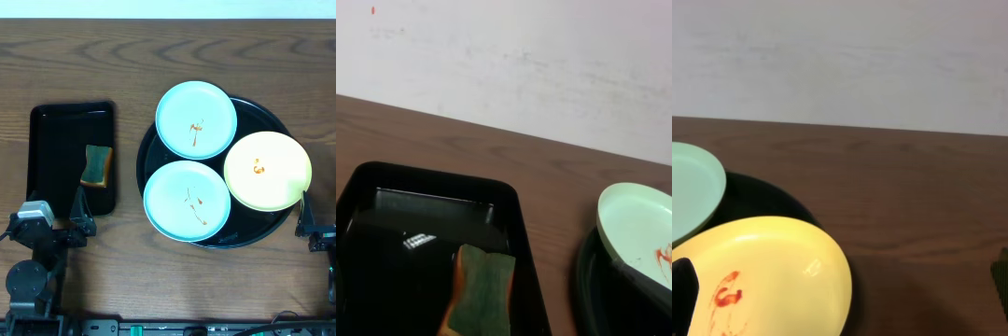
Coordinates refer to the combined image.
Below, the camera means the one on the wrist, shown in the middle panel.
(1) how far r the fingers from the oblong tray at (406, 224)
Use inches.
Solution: The gap is 9.8 inches.
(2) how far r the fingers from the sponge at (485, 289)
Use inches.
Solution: The gap is 6.6 inches.
